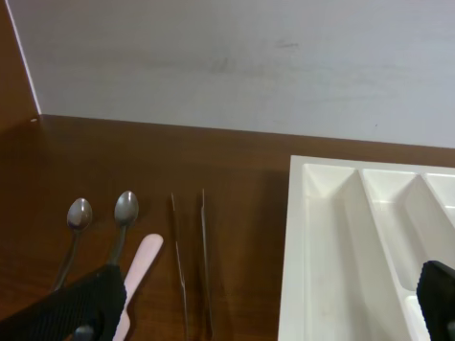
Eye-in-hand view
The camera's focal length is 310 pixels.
| the metal spoon at (79,211) lateral offset from the jaws (inches; positive means right) | -9.0 |
| the white plastic spoon at (150,245) along-axis distance ahead of gripper (inches) | 7.6 |
| fingertip advance needed to reach the metal spoon at (79,211) (inches) | 9.1 |
| gripper lateral delta to the white plastic spoon at (150,245) (inches; positive means right) | -5.2 |
